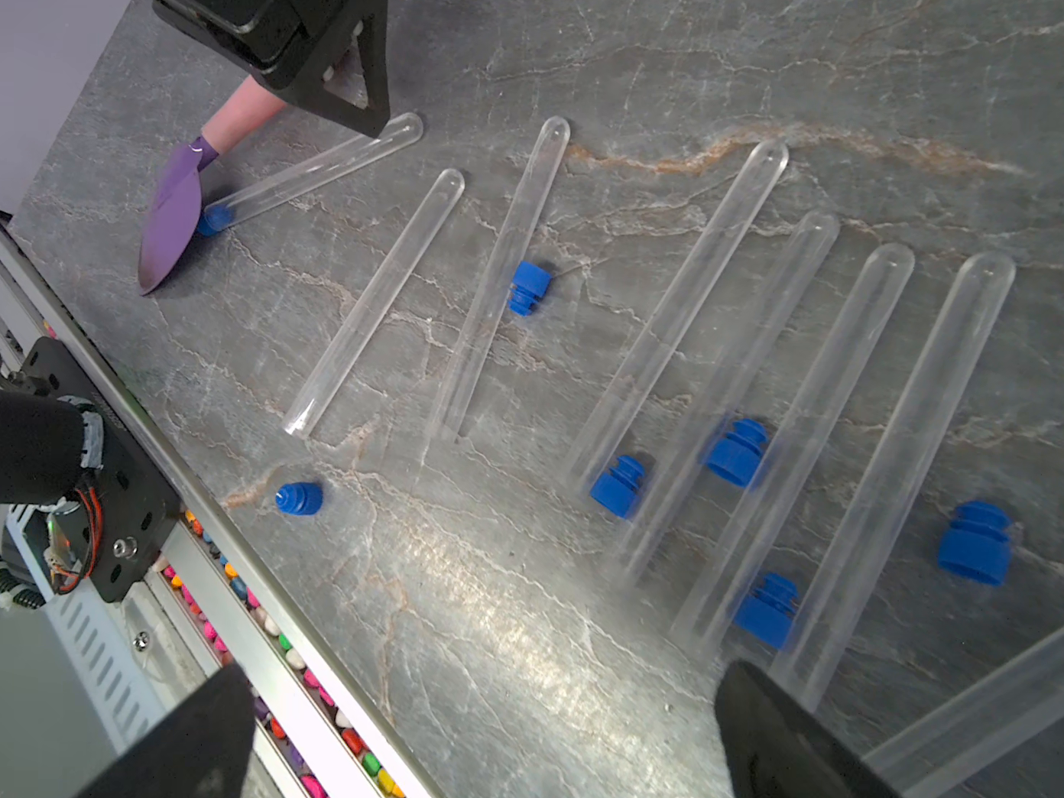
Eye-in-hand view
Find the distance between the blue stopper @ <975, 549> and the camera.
Around 153 mm.
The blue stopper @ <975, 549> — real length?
Best guess, 23 mm.
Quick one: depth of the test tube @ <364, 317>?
Maybe 268 mm.
